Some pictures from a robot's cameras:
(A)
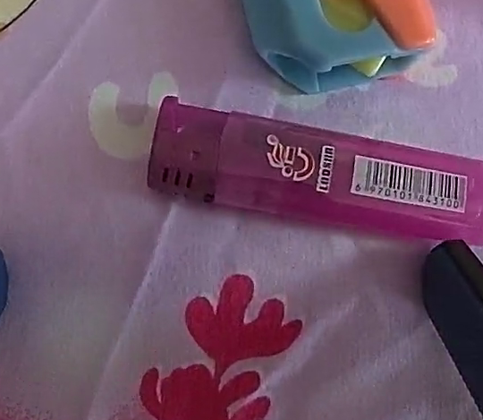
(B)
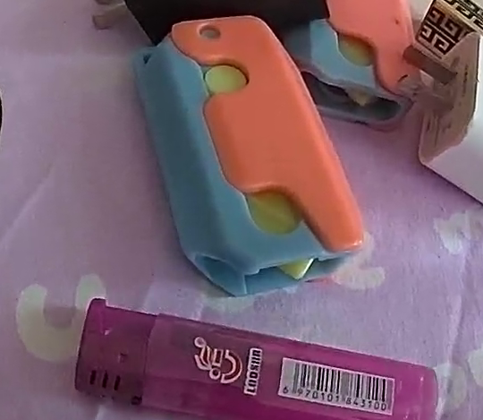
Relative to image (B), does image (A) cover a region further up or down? down
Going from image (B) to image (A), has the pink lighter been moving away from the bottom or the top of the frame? the bottom
